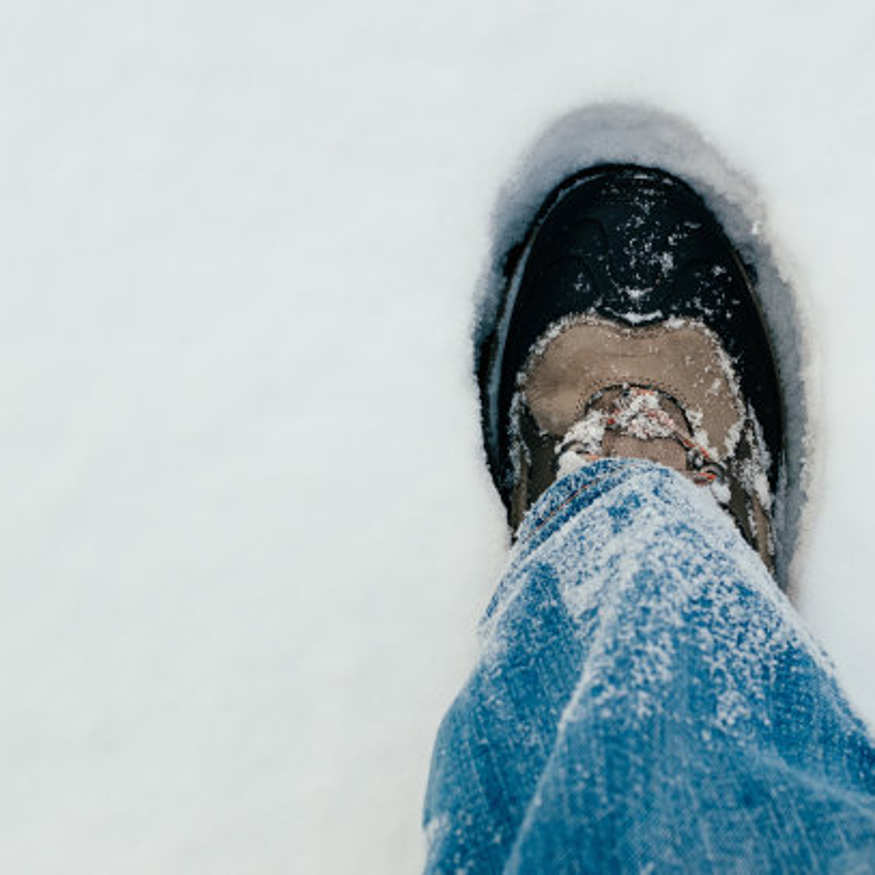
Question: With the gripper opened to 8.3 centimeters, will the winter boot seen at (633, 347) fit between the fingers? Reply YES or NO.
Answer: NO.

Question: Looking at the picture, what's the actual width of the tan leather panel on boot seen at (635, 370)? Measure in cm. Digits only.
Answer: 9.9

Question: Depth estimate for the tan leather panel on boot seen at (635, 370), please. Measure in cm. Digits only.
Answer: 36.0

